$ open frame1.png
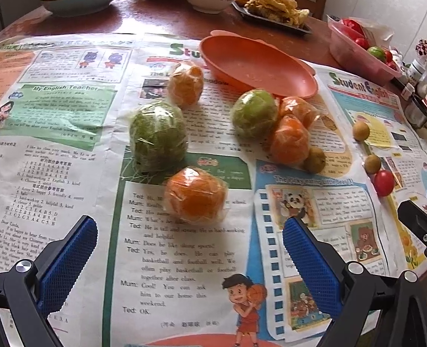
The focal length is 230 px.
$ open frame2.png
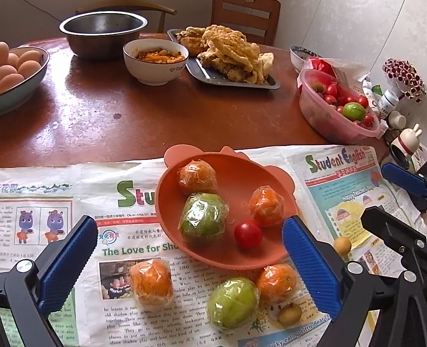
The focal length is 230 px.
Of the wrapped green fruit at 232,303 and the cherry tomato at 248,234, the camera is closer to the wrapped green fruit.
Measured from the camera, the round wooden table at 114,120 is 29.6 centimeters away.
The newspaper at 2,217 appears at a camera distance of 16.3 centimeters.
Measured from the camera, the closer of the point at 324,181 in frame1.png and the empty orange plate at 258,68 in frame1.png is the point at 324,181 in frame1.png.
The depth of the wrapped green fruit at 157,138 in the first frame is 14.8 centimeters.
